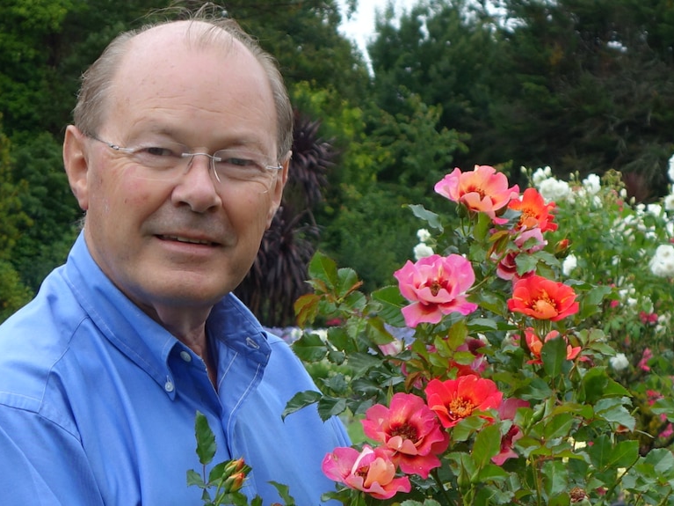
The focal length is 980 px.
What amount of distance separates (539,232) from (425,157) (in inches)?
1013

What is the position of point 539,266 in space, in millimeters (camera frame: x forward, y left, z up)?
(1440, -297, -19)

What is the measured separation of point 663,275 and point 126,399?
3.03 m

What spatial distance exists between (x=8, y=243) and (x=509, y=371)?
14.4 m

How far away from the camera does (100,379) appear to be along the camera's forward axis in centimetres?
138

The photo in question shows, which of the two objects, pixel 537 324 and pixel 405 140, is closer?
pixel 537 324

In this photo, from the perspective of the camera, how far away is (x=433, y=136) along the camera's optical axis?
90.6ft

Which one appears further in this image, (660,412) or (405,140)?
(405,140)

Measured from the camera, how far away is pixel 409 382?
1317mm

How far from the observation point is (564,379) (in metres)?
1.33

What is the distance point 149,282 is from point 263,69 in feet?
1.37

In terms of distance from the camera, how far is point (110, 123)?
1.57 meters

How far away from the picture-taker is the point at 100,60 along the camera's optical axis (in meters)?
1.63

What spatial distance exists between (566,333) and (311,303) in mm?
367

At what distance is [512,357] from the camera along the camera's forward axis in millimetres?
1382

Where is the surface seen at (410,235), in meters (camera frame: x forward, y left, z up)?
(20.78, -1.56, 0.37)

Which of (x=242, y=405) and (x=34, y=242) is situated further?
(x=34, y=242)

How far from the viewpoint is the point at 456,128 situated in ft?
102

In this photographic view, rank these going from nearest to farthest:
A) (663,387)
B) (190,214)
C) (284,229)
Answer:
(190,214)
(663,387)
(284,229)

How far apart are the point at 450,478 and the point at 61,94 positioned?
68.5 ft

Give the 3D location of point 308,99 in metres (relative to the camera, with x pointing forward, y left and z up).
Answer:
(20.42, 0.60, 3.18)

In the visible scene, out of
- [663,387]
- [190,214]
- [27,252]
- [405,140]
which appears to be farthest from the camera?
[405,140]

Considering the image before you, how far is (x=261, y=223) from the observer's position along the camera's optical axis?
5.33 ft
